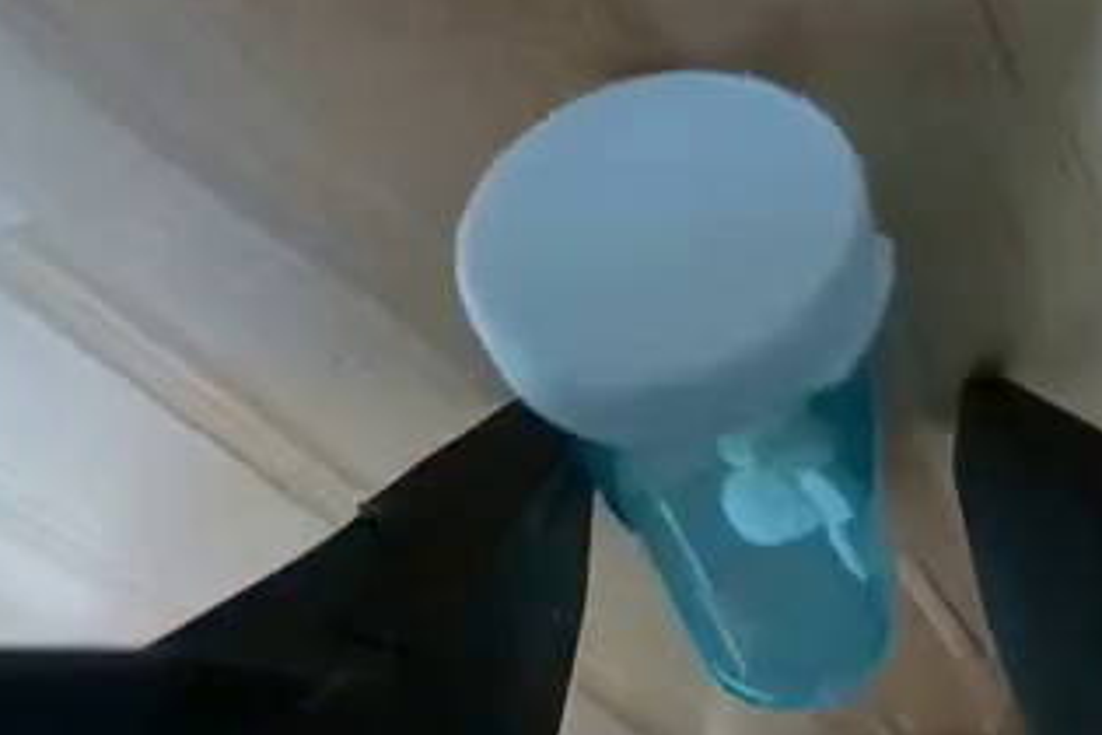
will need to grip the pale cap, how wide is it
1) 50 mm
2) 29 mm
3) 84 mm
2

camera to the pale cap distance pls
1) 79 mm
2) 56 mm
1

